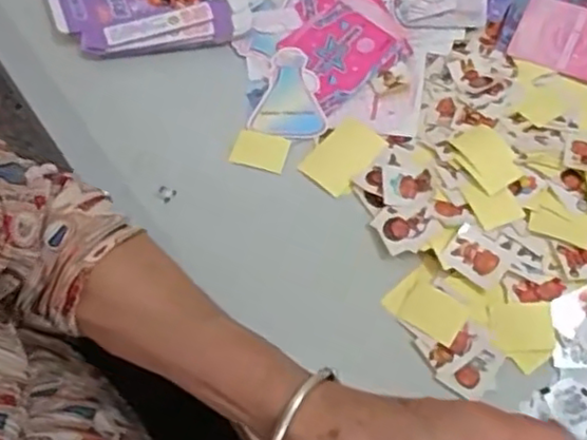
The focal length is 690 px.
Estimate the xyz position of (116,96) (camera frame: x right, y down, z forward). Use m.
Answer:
(-0.135, -0.095, 0.532)

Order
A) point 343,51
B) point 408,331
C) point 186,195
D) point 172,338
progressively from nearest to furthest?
point 172,338
point 408,331
point 186,195
point 343,51

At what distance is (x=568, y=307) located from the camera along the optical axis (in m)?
0.436

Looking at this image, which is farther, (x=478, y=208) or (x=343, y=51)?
(x=343, y=51)

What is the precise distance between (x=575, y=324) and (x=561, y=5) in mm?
261

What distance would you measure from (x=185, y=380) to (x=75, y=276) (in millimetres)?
79

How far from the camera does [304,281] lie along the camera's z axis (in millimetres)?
466

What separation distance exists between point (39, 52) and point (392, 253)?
318 millimetres

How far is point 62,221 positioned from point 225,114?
0.625 feet

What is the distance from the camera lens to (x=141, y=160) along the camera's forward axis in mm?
501

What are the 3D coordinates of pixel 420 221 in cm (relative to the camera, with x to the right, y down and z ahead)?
(8.6, 0.1, 46.3)

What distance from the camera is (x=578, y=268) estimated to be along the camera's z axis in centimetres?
43.7

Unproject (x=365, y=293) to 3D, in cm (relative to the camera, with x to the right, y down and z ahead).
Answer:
(4.8, 4.9, 45.6)

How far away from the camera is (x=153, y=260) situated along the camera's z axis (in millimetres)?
373

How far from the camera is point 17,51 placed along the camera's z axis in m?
0.544

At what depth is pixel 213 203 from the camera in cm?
48.8

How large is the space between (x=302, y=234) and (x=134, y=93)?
0.580ft

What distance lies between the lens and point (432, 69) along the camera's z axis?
1.780ft

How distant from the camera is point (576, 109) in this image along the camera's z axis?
0.500 m

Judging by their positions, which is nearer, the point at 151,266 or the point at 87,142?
the point at 151,266

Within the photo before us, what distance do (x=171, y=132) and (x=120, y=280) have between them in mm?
183

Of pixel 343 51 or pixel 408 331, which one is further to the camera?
pixel 343 51

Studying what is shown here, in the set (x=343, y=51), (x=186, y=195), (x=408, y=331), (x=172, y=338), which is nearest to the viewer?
(x=172, y=338)
